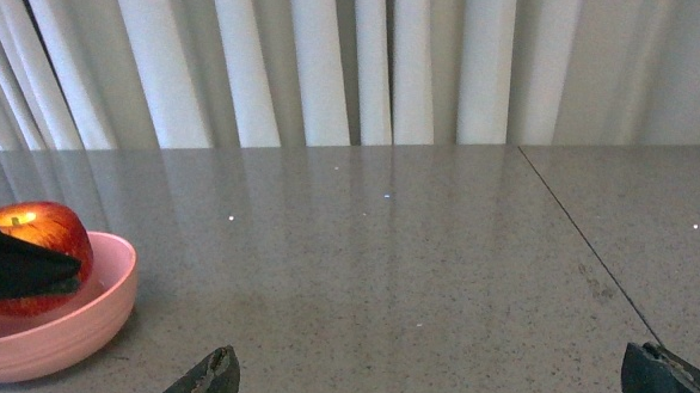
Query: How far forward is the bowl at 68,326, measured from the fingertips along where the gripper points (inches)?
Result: about 6.0 inches
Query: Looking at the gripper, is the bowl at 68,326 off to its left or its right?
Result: left
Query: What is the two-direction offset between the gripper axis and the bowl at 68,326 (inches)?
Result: 7.8 inches left / 4.6 inches down
